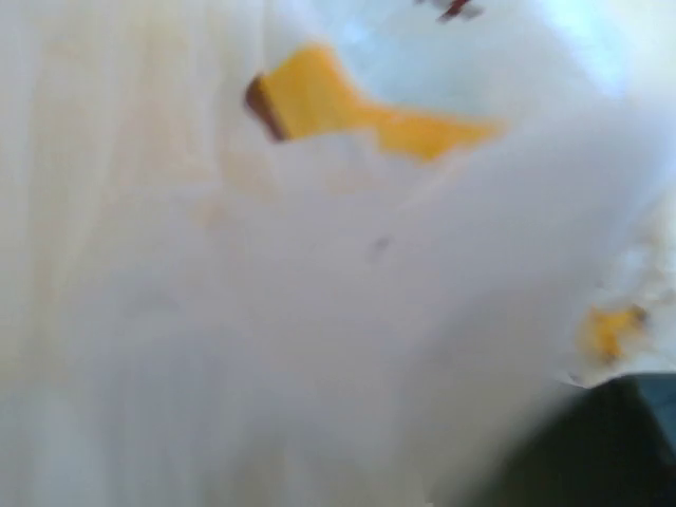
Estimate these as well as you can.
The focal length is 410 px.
[request] Tell me how far into the scene the spot at (585,47) sits, measured from the camera. Report lengths in inches.
[reply] 7.5
[request] So how far is the spot at (501,141) from the spot at (381,161)? Report lengths in inches.
[reply] 2.2
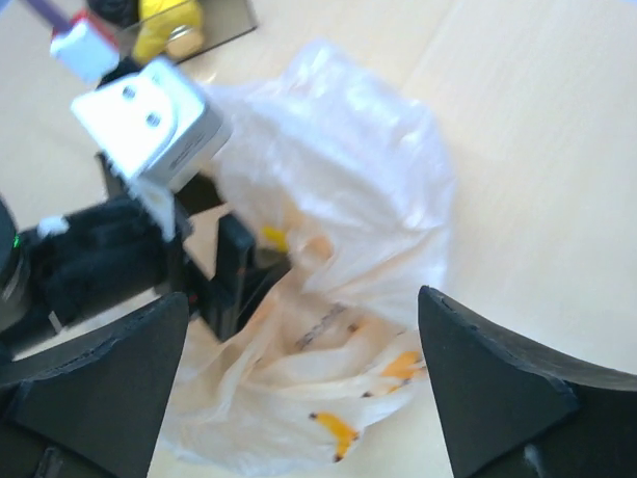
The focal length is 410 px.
[request] Tell me how far into the scene the spot at (171,196) sits, measured from the camera. Report lengths in inches.
[reply] 7.5
[request] So how far is the spot at (171,196) from the spot at (104,32)? Report lengths in inches.
[reply] 2.9
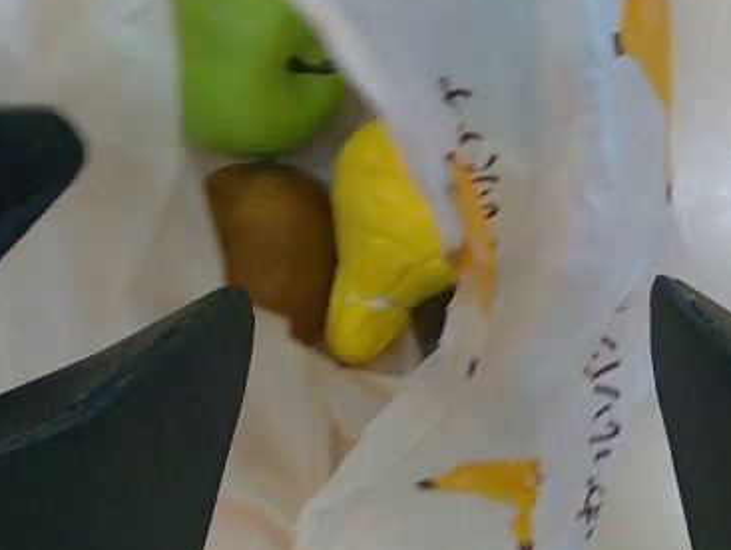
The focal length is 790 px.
[request] Tell me how far into the scene the spot at (50,200) sits, measured from the camera. Report lengths in inches.
[reply] 5.8
[request] So how far is the spot at (251,102) from the spot at (138,395)? Report lengths in inches.
[reply] 6.8
